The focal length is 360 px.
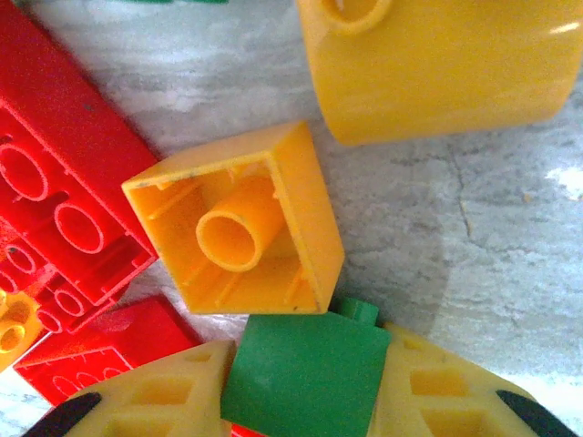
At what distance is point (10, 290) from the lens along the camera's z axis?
0.323ft

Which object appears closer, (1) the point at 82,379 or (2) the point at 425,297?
(2) the point at 425,297

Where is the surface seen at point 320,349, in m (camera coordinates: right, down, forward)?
(0.006, 0.028, 0.076)

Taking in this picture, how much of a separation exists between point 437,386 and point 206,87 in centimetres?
7.7

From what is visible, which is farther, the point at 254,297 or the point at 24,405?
the point at 24,405

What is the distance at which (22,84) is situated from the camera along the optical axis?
67 mm

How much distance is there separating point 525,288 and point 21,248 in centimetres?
11.6

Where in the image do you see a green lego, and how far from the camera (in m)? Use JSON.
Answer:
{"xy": [305, 377], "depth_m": 0.074}

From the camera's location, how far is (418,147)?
6.7 centimetres

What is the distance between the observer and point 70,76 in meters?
0.075

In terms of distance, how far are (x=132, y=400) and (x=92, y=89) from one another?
0.212ft

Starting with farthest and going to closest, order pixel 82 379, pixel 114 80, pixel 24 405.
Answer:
pixel 24 405 → pixel 82 379 → pixel 114 80

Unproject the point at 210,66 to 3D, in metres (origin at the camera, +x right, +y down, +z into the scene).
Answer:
(-0.017, -0.031, 0.072)

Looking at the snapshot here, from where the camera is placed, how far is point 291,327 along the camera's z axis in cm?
7.8

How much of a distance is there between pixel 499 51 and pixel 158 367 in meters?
0.079

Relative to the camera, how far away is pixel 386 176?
0.072m

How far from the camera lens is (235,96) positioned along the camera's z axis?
0.243 feet

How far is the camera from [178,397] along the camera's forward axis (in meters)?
0.071
